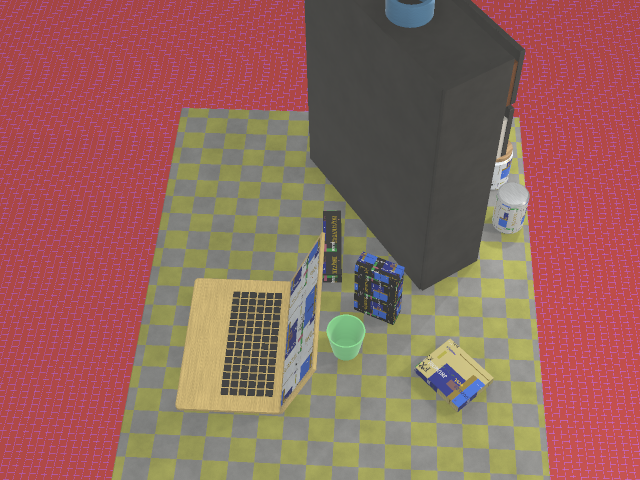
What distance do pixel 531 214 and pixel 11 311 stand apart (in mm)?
1812

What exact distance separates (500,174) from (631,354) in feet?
3.601

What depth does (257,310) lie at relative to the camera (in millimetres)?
2269

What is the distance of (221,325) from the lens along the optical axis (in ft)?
7.374

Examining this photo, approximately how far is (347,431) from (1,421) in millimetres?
1461

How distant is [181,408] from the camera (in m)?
2.128

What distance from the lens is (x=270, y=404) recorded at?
2129 mm

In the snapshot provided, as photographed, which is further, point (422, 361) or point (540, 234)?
point (540, 234)

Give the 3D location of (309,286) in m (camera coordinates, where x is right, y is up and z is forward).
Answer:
(-0.022, -0.098, 2.141)

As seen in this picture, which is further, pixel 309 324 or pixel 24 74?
pixel 24 74

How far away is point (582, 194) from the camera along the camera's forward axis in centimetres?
361.7

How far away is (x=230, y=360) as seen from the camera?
2.193 m

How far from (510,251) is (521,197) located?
13.4 cm

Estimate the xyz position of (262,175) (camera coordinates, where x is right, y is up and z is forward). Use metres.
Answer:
(-0.144, 0.161, 2.523)

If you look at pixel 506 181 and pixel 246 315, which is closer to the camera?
pixel 246 315

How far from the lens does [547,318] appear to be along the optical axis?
10.850 ft

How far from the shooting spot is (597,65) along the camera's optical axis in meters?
4.009
